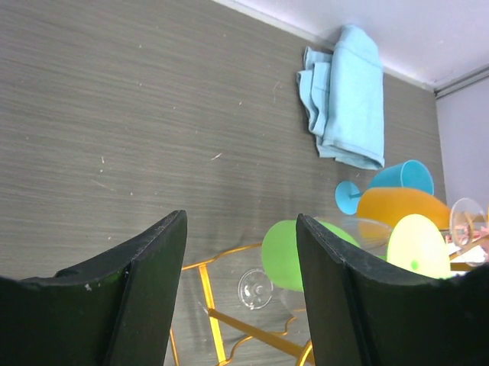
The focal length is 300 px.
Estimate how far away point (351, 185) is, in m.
0.669
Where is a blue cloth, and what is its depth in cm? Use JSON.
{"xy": [340, 84], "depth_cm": 63.7}
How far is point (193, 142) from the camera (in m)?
0.526
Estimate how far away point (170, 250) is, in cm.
11.4
